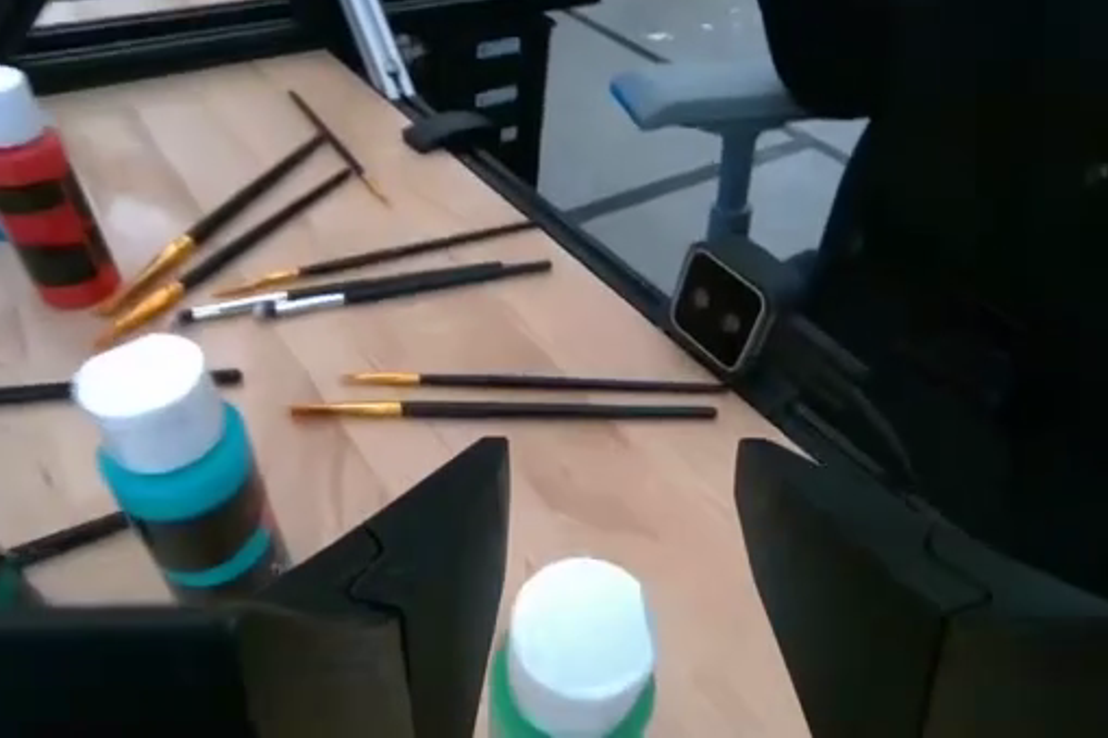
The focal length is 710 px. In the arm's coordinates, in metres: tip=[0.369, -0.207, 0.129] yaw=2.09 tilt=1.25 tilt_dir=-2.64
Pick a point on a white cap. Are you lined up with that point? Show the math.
White cap: at (580, 619)
Spot straight below the gripper: (610, 584)
Gap right in the picture ~ -0.005 m
Gap up in the picture ~ -0.006 m
Picture right, in the arm's axes = (cos(yaw), sin(yaw)) = (cos(2.09), sin(2.09)) = (-0.496, 0.868)
Picture up, in the arm's axes = (-sin(yaw), cos(yaw)) = (-0.868, -0.496)
Move = gap right * picture right + gap up * picture up = -0.005 * (-0.496, 0.868) + (-0.006) * (-0.868, -0.496) = (0.008, -0.001) m
Target = tip + move = (0.369, -0.207) + (0.008, -0.001) = (0.377, -0.208) m
Distance to move = sqrt(0.008**2 + (-0.001)**2) = 0.008 m
Lined up (within 0.02 m)? 0.008 < 0.02, so yes
